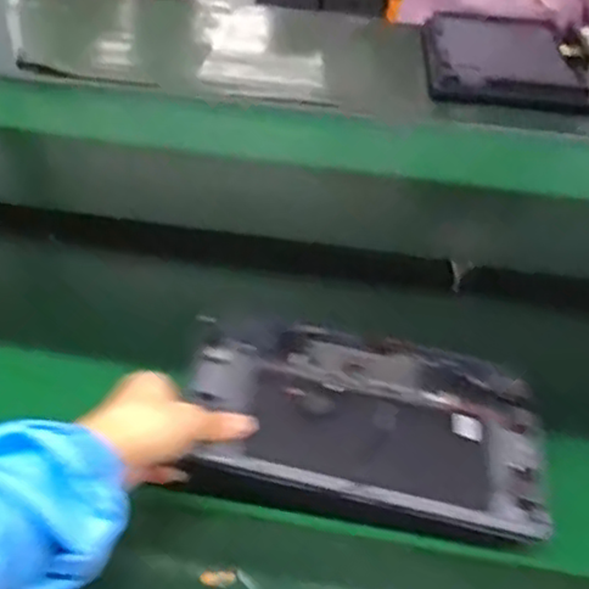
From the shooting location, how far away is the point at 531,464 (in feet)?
1.762

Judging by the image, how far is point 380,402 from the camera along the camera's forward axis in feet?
1.830

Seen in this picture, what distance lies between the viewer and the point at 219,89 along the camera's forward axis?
1034 mm

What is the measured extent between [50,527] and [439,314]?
47.0 cm

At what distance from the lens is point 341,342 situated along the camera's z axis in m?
0.608

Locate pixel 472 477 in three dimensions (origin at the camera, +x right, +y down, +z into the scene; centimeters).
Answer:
(12.3, 13.2, 52.5)

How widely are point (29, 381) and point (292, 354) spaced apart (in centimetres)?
23.8

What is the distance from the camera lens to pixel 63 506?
0.364m

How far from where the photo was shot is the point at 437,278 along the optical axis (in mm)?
751

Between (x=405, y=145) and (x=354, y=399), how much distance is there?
0.577m

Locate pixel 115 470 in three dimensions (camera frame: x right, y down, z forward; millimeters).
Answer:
(-98, 97, 387)

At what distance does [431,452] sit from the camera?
0.536 metres

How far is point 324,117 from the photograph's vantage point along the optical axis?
105.4 centimetres

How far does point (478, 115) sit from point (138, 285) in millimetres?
537

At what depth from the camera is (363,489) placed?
492mm

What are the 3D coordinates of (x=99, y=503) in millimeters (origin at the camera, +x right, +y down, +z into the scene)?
(-105, 112, 375)
